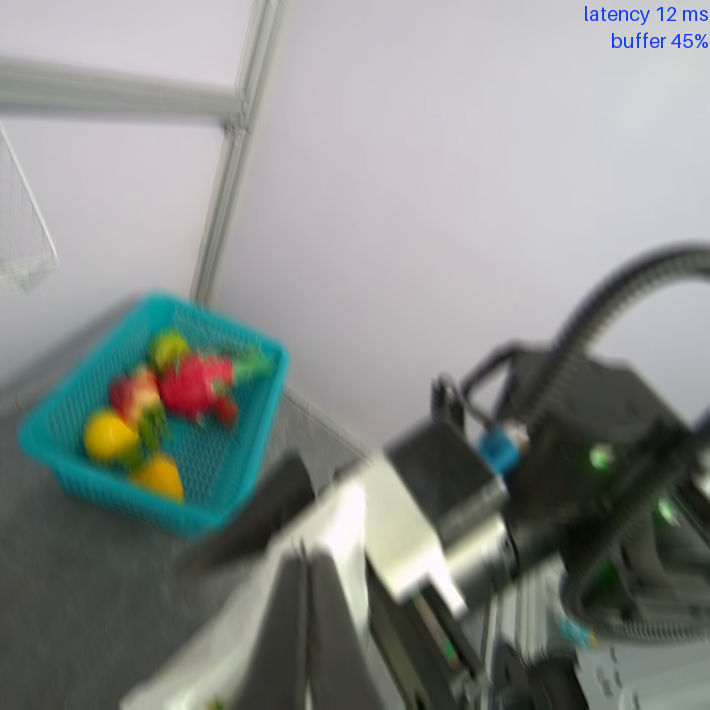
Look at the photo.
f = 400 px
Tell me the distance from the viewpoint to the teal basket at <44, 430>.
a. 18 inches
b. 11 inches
a.
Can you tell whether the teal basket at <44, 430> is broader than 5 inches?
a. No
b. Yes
b.
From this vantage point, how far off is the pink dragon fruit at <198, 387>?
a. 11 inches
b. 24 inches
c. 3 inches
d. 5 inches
b.
